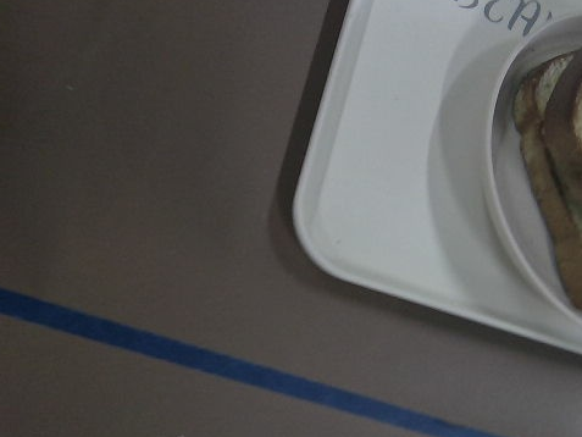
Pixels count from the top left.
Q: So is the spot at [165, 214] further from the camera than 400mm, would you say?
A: No.
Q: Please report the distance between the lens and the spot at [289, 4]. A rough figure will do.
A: Around 295mm.
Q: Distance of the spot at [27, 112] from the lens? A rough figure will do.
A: Around 256mm.
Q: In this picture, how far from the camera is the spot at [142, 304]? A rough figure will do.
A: Around 261mm.
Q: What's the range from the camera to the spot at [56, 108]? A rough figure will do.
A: Around 260mm.
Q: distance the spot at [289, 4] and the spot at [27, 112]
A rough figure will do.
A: Around 139mm.
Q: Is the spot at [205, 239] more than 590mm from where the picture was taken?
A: No.
